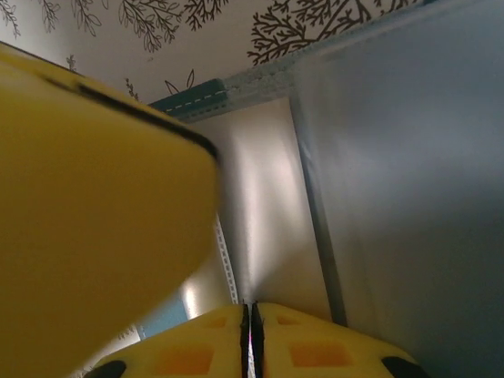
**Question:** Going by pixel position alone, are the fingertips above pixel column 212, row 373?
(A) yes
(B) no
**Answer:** A

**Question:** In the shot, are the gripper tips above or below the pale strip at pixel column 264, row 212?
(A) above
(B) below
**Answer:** B

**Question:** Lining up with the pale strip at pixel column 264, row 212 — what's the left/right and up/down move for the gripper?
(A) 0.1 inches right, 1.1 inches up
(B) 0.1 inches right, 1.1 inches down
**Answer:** A

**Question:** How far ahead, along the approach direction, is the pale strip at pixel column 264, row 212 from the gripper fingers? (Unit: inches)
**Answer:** 0.2 inches

